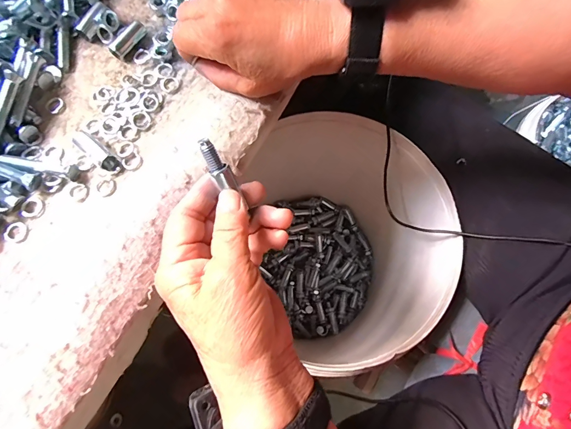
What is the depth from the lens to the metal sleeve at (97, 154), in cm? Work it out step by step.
Edges: (76, 132), (118, 171)
Real span across the view ≈ 4.2 cm
Apparent span = √((118 - 76)² + (171 - 132)²) = 57 px
Focal length ≈ 350 px
Depth = focal length · real span / apparent span = 350 · 4.2 / 57 = 25.8 cm
